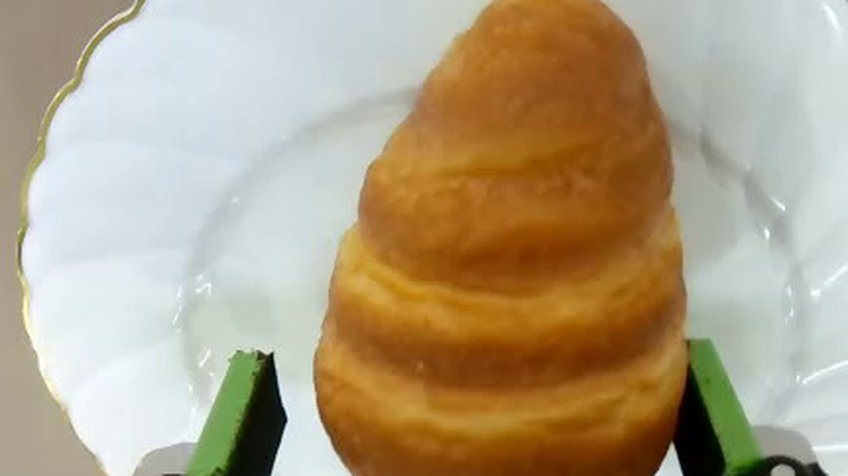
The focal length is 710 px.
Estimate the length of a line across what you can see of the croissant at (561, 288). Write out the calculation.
Actual size ≈ 6.0 cm
Edges: (340, 242), (685, 315)
Size in the image = √((685 − 340)² + (315 − 242)²) = 353 px
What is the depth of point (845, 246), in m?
0.127
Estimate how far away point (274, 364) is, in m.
0.142
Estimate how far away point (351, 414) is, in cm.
11.6
